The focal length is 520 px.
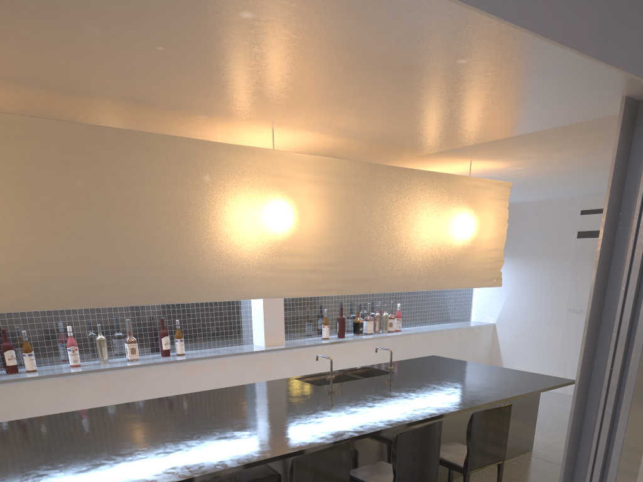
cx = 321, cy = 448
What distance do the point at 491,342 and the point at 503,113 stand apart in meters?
2.64

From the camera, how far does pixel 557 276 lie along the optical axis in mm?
3395

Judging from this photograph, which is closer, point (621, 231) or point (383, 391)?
point (621, 231)

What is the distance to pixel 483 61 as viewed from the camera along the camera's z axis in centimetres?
102

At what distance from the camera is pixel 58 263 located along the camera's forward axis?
1.25 m

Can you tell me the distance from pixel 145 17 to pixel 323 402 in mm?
1222

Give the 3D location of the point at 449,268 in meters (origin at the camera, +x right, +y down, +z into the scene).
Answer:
(0.51, -0.72, 2.07)

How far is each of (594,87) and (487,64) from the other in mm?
327

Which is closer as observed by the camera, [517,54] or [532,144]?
[517,54]

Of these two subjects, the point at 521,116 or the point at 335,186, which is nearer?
the point at 521,116

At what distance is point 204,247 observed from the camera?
4.78 ft

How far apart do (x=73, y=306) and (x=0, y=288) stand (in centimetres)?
16

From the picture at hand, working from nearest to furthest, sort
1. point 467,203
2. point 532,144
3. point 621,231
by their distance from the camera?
1. point 621,231
2. point 532,144
3. point 467,203

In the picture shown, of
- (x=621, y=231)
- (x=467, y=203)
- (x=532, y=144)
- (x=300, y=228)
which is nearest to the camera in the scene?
(x=621, y=231)

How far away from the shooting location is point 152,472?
1.27m

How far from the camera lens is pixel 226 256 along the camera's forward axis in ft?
4.92

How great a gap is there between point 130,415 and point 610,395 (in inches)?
57.9

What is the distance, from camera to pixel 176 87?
3.80 feet

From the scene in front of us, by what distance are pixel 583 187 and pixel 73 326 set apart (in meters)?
2.72

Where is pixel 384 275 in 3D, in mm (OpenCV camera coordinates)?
(229, -629, 1874)

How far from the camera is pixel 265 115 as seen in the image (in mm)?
1384

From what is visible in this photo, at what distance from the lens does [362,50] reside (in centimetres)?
96

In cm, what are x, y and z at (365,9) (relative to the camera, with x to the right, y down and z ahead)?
(7, -69, 81)
